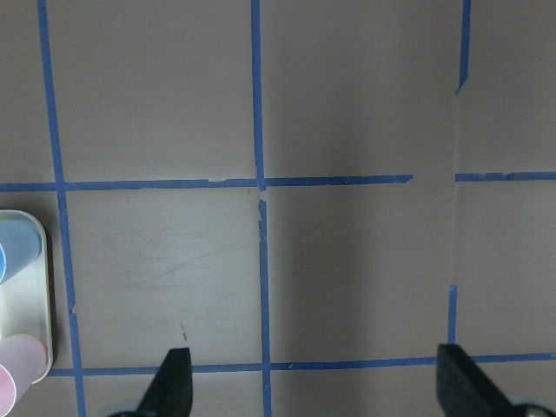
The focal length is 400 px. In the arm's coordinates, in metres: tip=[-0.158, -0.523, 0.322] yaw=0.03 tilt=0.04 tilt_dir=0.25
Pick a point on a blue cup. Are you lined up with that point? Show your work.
Blue cup: at (20, 239)
Going straight down, the gripper lands at: (282, 228)
Offset right in the image ≈ -0.293 m
Offset up in the image ≈ 0.002 m
Image right, in the arm's axes = (cos(yaw), sin(yaw)) = (cos(0.03), sin(0.03)) = (1.000, 0.030)
Image up, in the arm's axes = (-sin(yaw), cos(yaw)) = (-0.030, 1.000)
Move = offset right * image right + offset up * image up = -0.293 * (1.000, 0.030) + 0.002 * (-0.030, 1.000) = (-0.293, -0.007) m
Goal = tip + move = (-0.158, -0.523) + (-0.293, -0.007) = (-0.451, -0.530) m
Length of the move = sqrt((-0.293)^2 + (-0.007)^2) = 0.293 m
Lined up (within 0.02 m)? 0.293 >= 0.02, so no
